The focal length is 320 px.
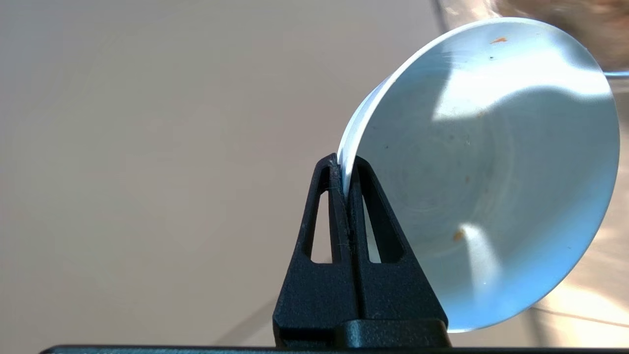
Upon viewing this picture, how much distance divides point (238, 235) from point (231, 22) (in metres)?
0.17

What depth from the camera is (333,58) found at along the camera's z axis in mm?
333

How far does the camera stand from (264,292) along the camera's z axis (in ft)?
0.81

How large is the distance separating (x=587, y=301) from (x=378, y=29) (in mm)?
562

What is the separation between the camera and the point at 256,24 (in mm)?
277

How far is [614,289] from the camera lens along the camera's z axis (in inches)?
19.69

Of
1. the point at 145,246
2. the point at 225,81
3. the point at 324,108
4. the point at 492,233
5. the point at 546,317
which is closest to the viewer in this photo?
the point at 492,233

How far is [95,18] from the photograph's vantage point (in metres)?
0.20

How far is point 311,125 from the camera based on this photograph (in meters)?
0.30

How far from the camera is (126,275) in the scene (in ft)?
0.63

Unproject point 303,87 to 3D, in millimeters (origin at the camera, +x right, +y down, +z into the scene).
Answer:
(-9, -90, 301)

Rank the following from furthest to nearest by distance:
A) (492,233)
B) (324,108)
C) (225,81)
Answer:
(324,108), (225,81), (492,233)

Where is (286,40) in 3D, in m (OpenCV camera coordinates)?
(-0.025, -0.133, 0.296)

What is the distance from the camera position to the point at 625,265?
1.577ft

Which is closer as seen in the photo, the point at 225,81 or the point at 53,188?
the point at 53,188

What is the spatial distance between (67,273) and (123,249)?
2.9 centimetres

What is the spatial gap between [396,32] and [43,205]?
40.9 cm

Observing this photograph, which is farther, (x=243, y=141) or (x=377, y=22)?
(x=377, y=22)

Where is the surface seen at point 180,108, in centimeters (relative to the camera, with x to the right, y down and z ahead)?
(-9.4, -5.3, 22.5)

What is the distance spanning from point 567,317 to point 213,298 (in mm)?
641

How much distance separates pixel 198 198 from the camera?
8.87 inches

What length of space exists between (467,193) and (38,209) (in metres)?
0.23

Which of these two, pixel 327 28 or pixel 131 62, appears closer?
pixel 131 62
